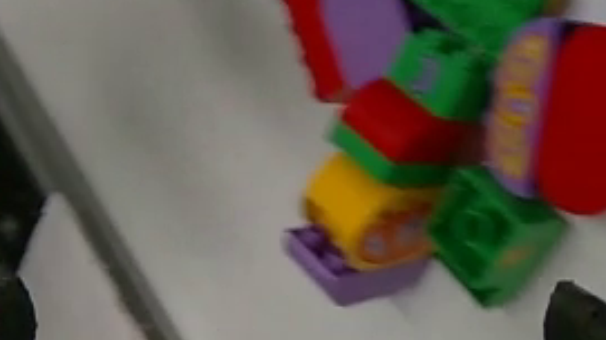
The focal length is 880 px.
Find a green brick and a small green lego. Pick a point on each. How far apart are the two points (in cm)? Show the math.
Green brick: pixel (490, 233), depth: about 31.2 cm
Small green lego: pixel (441, 70), depth: about 31.6 cm
Difference in the image plane: about 6.1 cm
Depth difference = 31.6 - 31.2 = 0.4 cm
Straight-line distance = sqrt(difference in the image plane^2 + depth difference^2) = sqrt(6.1^2 + 0.4^2) = 6.1 cm
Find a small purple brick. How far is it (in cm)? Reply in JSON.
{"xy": [347, 287], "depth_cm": 34.7}
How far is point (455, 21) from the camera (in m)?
0.326
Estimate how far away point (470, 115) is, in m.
0.325
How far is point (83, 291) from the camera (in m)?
0.590
